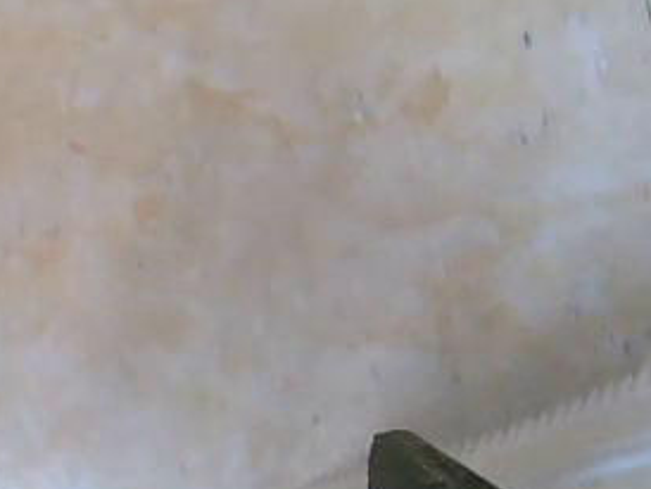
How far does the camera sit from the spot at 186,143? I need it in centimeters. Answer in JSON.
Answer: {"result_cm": 36.0}
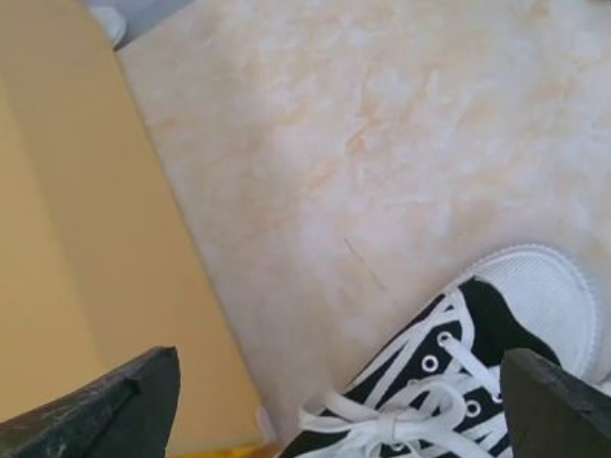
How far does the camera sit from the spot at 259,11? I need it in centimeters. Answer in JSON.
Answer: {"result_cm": 47.1}
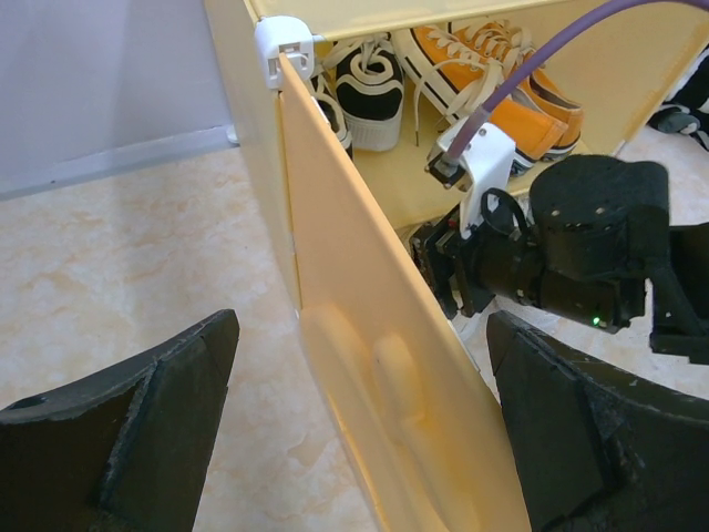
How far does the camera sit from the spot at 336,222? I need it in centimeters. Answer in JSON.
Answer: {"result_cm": 21.5}
